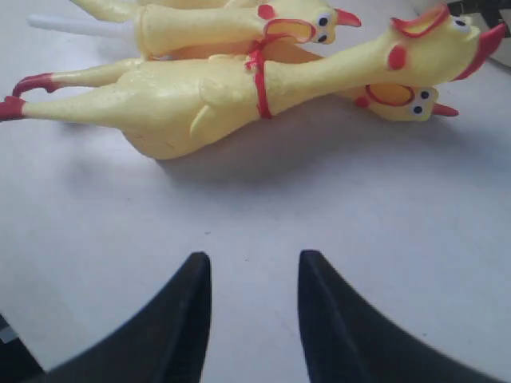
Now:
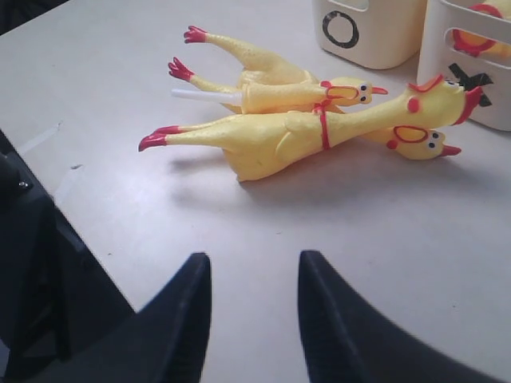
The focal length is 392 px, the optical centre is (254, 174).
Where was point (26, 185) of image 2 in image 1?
out of view
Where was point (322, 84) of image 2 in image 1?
[261, 11]
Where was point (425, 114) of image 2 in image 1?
[414, 71]
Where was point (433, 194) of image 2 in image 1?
[413, 172]
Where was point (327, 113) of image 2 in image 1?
[267, 67]
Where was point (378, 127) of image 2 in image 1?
[342, 87]
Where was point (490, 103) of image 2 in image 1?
[509, 33]
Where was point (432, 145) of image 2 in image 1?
[418, 110]
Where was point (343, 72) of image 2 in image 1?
out of view
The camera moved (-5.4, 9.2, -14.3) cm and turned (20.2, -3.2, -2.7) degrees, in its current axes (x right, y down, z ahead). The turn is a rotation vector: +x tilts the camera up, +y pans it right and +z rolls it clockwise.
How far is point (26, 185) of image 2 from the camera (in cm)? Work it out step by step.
Match in image 1: out of view, so can't triangulate
Depth ~ 51.7 cm
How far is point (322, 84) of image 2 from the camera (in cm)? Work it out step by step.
Match in image 1: (261, 11)
Lens distortion: small
Without the rotation = (261, 11) rotated by (-20.2, 3.2, 2.7) degrees = (286, 158)
Disparity in y = 158 - 84 = 74 px
Pixels from centre = 158 - 174 = -16 px
Depth = (focal length * move down - pixels from centre * move ahead) / disparity = (392 * 9.2 - (-16) * (-14.3)) / 74 = (3606.4 - 228.8) / 74 = 3377.6 / 74 = 45.6 cm
